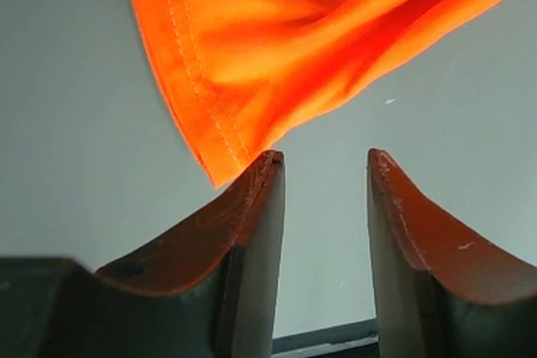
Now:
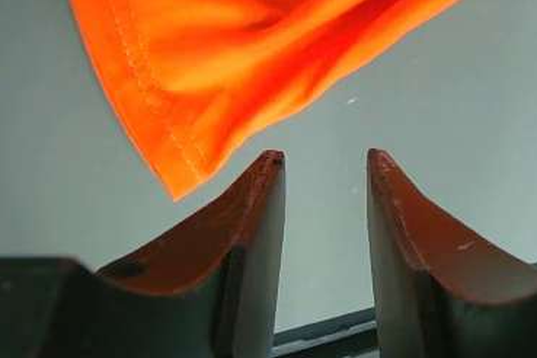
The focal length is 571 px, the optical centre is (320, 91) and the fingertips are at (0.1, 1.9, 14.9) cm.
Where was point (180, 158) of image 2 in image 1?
[223, 147]
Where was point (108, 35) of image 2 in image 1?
[162, 25]
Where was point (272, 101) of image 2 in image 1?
[313, 95]
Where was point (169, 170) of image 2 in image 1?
[212, 158]
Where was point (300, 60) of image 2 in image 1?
[342, 57]
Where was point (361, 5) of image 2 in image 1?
[403, 5]
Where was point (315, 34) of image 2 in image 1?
[358, 31]
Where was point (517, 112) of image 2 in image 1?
out of view
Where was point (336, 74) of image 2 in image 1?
[375, 73]
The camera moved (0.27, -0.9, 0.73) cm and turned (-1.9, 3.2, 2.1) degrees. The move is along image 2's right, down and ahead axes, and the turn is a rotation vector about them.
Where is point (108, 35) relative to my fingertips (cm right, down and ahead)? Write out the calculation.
In image 1: (162, 25)
Lens distortion: small
With the camera's turn undone = (162, 25) rotated by (1.9, -3.2, -2.1) degrees = (124, 11)
Parallax in y = 11 − 35 = -24 px
Pixels from centre = 11 − 91 = -80 px
Depth = (focal length × move down − pixels from centre × move ahead) / parallax = (571 × (-0.9) − (-80) × 0.73) / (-24) = (-513.9 − (-58.4)) / (-24) = -455.5 / (-24) = 19.0 cm
Right of the camera = (x − centre x) × depth / focal length = (108 − 320) × 19.0 / 571 = -7.1 cm
Down from the camera = (y − centre y) × depth / focal length = (35 − 91) × 19.0 / 571 = -1.9 cm
From the fingertips = (right, down, depth) − fingertips = (-7.1, -1.9, 19.0) − (0.1, 1.9, 14.9) = (-7.2, -3.8, 4.1) cm
Between the fingers? no
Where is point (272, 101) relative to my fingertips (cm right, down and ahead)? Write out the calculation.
In image 1: (313, 95)
Lens distortion: small
With the camera's turn undone = (313, 95) rotated by (1.9, -3.2, -2.1) degrees = (281, 77)
Parallax in y = 77 − 101 = -24 px
Pixels from centre = 77 − 91 = -14 px
Depth = (focal length × move down − pixels from centre × move ahead) / parallax = (571 × (-0.9) − (-14) × 0.73) / (-24) = (-513.9 − (-10.22)) / (-24) = -503.68 / (-24) = 21.0 cm
Right of the camera = (x − centre x) × depth / focal length = (272 − 320) × 21.0 / 571 = -1.8 cm
Down from the camera = (y − centre y) × depth / focal length = (101 − 91) × 21.0 / 571 = 0.4 cm
From the fingertips = (right, down, depth) − fingertips = (-1.8, 0.4, 21.0) − (0.1, 1.9, 14.9) = (-1.9, -1.5, 6.1) cm
Between the fingers? no
